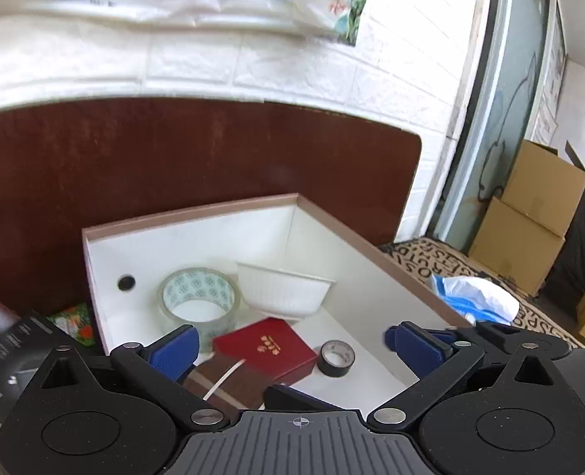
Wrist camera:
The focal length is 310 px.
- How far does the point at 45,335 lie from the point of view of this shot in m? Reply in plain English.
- 0.185 m.
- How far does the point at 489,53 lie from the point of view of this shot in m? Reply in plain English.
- 0.649 m.
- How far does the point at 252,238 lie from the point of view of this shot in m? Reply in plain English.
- 0.393 m.
